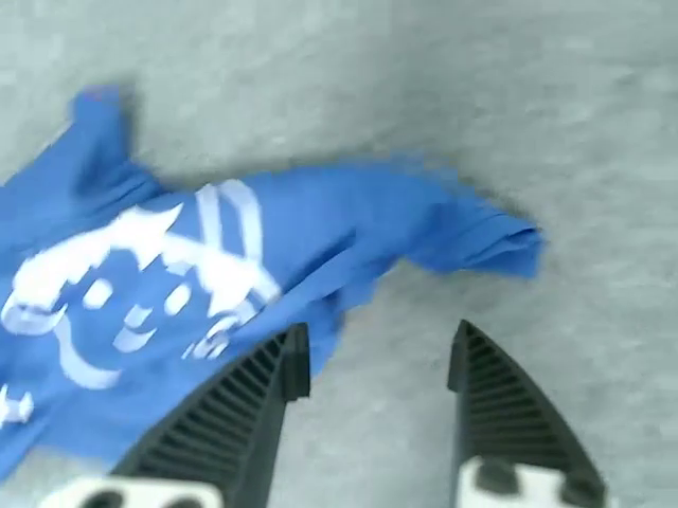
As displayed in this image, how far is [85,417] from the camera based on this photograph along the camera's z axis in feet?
0.86

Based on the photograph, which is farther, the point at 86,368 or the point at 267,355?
the point at 86,368

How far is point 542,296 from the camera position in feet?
0.86

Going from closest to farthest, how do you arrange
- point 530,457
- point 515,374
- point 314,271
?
point 530,457 → point 515,374 → point 314,271

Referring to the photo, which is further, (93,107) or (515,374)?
(93,107)

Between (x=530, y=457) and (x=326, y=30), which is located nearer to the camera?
(x=530, y=457)

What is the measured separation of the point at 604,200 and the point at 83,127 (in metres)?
0.29

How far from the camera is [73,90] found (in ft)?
0.93

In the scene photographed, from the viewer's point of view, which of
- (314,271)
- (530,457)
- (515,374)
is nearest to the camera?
(530,457)

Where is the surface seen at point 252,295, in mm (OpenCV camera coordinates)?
(-46, 22, 259)

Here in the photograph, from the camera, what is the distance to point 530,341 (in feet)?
0.86

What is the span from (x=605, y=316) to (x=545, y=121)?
0.11 m

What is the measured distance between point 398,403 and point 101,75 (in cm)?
25.8

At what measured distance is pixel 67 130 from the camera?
26.6 cm

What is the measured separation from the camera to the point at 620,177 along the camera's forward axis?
0.26 meters

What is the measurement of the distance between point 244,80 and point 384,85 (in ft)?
0.26

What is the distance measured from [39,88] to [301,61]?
0.16 metres

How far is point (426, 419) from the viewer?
26.9 centimetres

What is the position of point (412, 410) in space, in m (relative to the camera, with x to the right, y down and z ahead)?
(0.043, 0.087, 0.269)

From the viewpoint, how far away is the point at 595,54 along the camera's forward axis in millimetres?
255

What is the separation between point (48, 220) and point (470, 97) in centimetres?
23.9

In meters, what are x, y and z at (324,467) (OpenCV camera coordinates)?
(-0.007, 0.122, 0.275)

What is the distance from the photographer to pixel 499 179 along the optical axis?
0.857 feet
